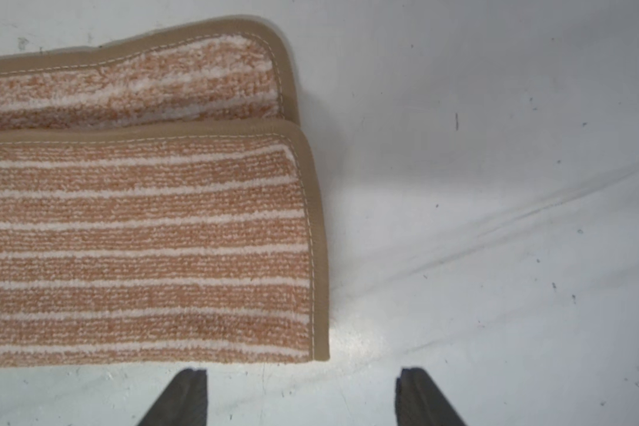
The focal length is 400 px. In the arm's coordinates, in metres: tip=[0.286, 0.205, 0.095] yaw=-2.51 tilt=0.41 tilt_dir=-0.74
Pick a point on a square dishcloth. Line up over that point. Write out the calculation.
Square dishcloth: pixel (59, 251)
Going straight down, the gripper lands at: (323, 279)
Error right in the image ≈ -0.122 m
Error up in the image ≈ 0.008 m
Image right, in the arm's axes = (cos(yaw), sin(yaw)) = (cos(-2.51), sin(-2.51)) = (-0.807, -0.590)
Image up, in the arm's axes = (-sin(yaw), cos(yaw)) = (0.590, -0.807)
Move = error right × image right + error up × image up = -0.122 × (-0.807, -0.590) + 0.008 × (0.590, -0.807) = (0.103, 0.066) m
New position = tip + move = (0.286, 0.205) + (0.103, 0.066) = (0.389, 0.271) m
Distance to move = √(0.103² + 0.066²) = 0.122 m
Lined up already (within 0.02 m)? 0.122 ≥ 0.02, so no
